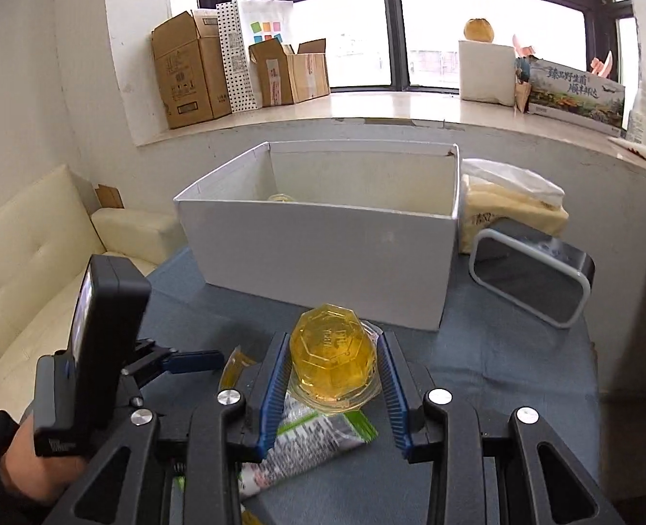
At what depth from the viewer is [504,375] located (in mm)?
203

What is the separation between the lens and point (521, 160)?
388mm

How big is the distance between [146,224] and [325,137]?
668 millimetres

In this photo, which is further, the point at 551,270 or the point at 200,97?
the point at 200,97

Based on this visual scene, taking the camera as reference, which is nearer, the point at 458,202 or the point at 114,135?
the point at 458,202

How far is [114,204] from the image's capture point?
1.037 m

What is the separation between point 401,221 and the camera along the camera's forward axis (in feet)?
0.669

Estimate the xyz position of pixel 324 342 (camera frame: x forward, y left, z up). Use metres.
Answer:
(0.109, 0.000, -0.030)

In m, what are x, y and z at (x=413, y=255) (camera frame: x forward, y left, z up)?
(0.216, -0.068, 0.005)

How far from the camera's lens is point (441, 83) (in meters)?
0.820

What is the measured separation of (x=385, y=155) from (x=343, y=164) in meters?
0.063

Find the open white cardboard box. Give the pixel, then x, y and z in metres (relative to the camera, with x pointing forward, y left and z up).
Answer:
(327, 263), at (0.256, -0.004, -0.001)

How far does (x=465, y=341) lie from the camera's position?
0.787ft

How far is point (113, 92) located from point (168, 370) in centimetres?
95.4

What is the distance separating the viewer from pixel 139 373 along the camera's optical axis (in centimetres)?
17.7

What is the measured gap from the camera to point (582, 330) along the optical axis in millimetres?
213

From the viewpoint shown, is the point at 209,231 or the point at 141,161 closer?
the point at 209,231

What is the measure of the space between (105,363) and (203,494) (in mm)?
100
